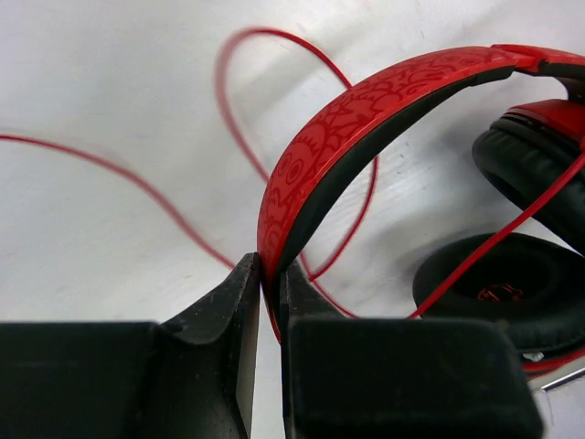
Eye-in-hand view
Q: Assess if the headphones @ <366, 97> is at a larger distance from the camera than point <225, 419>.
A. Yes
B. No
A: A
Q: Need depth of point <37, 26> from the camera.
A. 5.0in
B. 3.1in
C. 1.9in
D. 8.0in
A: D
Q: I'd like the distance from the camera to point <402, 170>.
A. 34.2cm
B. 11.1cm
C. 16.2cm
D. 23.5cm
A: D
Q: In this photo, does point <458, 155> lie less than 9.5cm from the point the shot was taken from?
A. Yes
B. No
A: B
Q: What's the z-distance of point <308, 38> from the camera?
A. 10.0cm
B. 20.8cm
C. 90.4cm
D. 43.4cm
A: B
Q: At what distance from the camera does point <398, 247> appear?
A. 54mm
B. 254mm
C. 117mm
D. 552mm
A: B
